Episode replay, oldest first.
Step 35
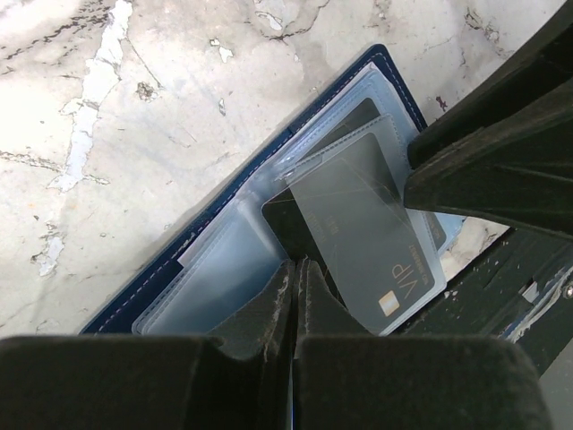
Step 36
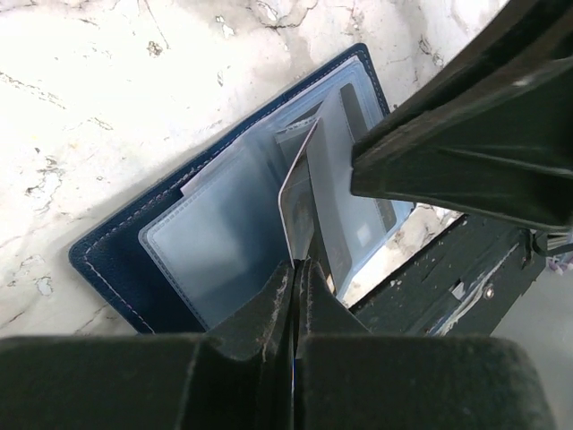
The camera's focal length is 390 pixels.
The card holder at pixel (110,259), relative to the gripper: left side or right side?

left

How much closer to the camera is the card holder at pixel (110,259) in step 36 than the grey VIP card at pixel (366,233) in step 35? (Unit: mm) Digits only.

37

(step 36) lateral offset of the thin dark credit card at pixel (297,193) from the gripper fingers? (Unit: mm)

left 1

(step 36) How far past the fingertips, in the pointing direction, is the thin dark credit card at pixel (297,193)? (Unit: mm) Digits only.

26

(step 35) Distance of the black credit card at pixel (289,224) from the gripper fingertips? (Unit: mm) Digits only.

17

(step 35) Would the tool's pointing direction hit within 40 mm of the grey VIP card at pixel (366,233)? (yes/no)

Yes.

